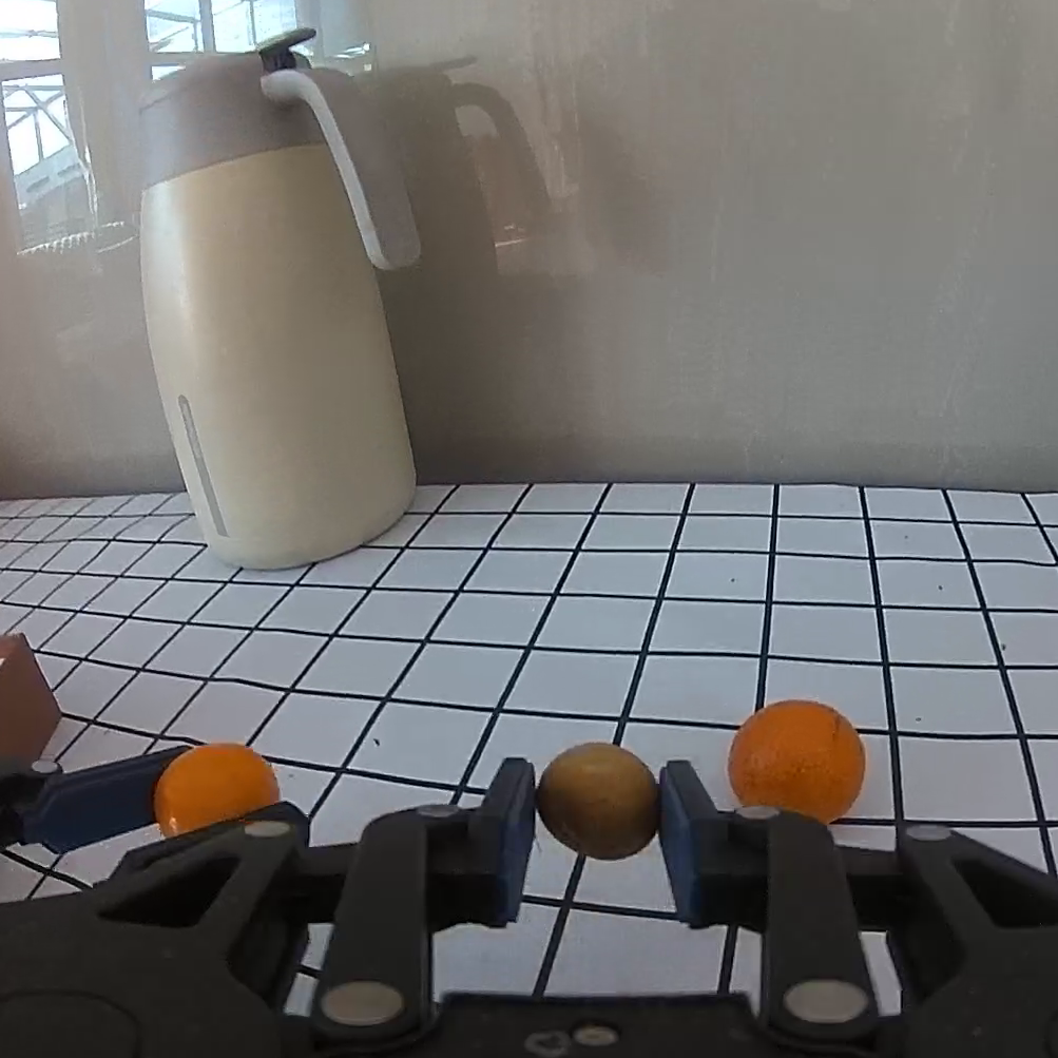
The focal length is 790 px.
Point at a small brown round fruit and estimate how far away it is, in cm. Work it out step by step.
Position in the image: (595, 802)
Endpoints: (598, 743), (598, 858)
Size in pixels = 858 - 743 = 115 px
True size ≈ 2.0 cm
Depth = focal length · true size / size in pixels = 790 · 2.0 / 115 = 13.7 cm
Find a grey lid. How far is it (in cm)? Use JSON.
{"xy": [203, 116], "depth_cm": 29.0}
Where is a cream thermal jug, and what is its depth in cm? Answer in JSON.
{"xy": [273, 188], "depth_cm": 31.7}
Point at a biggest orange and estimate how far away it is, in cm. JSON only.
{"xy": [794, 754], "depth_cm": 20.8}
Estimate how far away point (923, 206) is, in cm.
35.7
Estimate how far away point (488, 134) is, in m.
0.390
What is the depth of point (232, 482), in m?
0.371
